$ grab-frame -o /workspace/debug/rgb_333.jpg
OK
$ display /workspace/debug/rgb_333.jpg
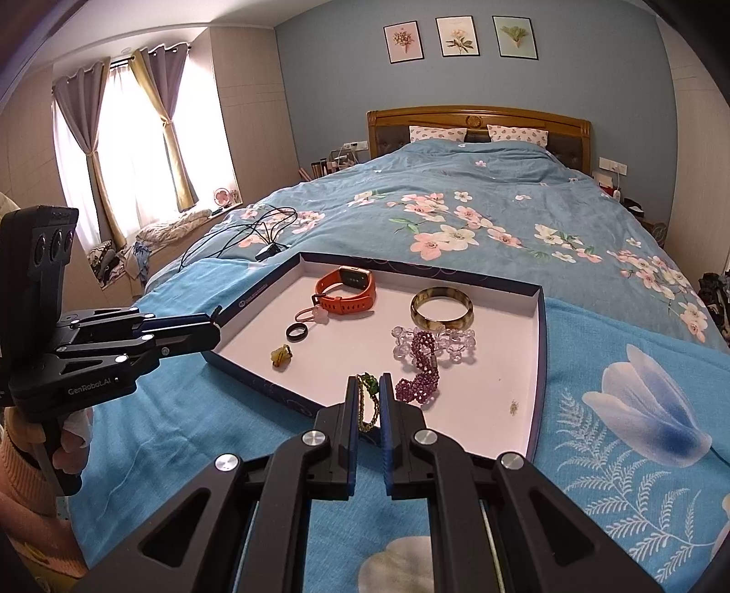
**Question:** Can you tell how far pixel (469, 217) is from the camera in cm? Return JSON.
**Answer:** {"value_cm": 68.4}

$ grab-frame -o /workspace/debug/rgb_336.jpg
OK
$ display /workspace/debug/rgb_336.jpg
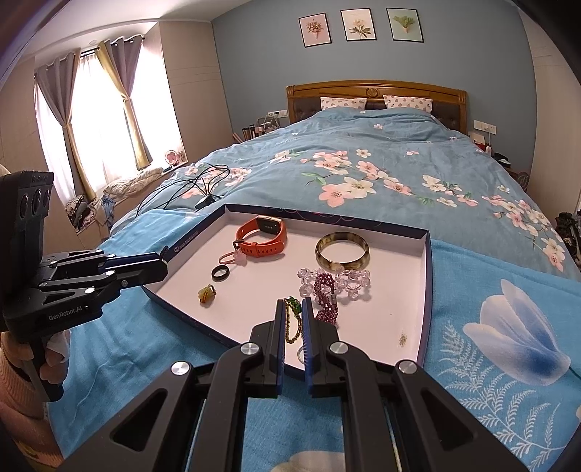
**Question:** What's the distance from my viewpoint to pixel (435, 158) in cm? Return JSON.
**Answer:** {"value_cm": 79.9}

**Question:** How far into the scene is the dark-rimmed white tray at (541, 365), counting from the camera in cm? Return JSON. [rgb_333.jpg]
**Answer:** {"value_cm": 17.5}

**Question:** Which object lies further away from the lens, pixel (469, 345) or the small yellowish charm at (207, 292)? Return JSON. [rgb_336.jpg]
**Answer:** {"value": "small yellowish charm at (207, 292)"}

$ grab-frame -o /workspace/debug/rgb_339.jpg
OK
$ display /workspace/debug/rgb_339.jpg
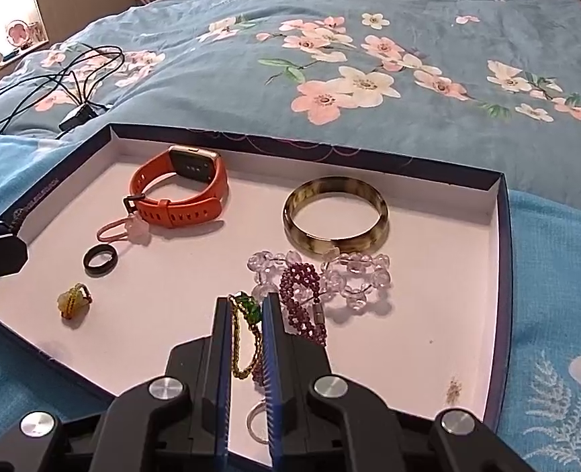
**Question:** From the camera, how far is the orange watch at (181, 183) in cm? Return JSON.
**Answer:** {"value_cm": 28.9}

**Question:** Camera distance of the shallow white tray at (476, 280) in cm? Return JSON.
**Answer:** {"value_cm": 20.5}

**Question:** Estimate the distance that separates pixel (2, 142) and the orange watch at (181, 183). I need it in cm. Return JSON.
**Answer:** {"value_cm": 28.1}

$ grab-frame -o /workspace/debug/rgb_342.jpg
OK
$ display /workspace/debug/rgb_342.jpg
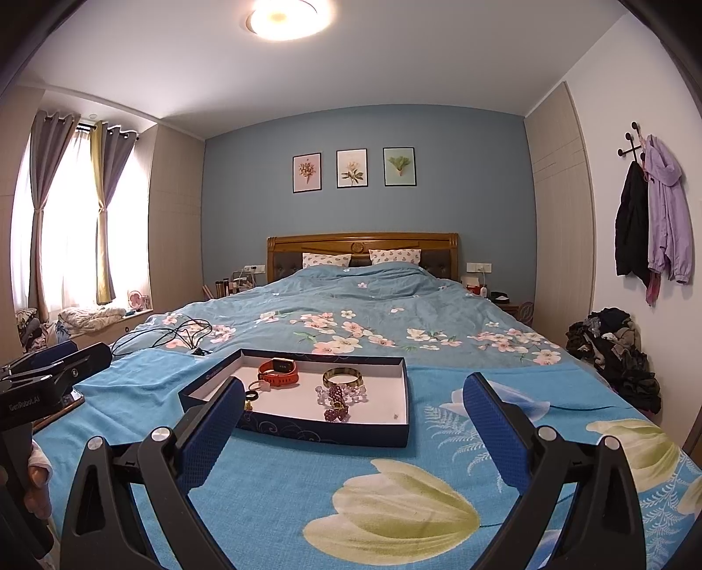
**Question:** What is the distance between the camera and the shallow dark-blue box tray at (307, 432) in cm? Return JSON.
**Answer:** {"value_cm": 27.0}

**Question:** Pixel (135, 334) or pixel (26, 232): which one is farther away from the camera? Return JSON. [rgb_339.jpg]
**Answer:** {"value": "pixel (26, 232)"}

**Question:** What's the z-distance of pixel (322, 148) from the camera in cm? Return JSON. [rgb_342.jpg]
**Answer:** {"value_cm": 235.5}

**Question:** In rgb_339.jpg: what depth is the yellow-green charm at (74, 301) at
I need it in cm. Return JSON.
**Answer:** {"value_cm": 20.1}

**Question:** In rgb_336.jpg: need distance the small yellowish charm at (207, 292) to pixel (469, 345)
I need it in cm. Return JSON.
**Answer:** {"value_cm": 26.2}

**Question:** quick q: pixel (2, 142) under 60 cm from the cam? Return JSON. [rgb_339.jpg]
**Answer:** {"value": true}

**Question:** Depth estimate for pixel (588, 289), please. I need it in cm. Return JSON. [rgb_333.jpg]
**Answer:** {"value_cm": 39.2}

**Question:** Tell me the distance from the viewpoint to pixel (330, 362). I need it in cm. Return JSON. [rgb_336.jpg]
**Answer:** {"value_cm": 7.2}

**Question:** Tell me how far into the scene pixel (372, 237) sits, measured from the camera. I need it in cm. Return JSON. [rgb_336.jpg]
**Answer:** {"value_cm": 25.6}

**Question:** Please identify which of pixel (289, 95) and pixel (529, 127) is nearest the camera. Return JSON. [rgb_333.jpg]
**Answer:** {"value": "pixel (529, 127)"}

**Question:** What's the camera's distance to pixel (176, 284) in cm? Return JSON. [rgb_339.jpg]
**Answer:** {"value_cm": 22.0}

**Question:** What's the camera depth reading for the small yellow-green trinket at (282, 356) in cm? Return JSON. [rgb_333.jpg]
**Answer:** {"value_cm": 24.0}

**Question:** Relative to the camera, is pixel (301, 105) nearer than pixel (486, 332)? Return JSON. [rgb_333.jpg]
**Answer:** {"value": false}

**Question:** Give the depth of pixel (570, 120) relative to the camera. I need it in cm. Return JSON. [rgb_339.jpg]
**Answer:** {"value_cm": 48.5}

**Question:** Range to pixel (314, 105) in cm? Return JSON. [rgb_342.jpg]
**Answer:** {"value_cm": 215.4}

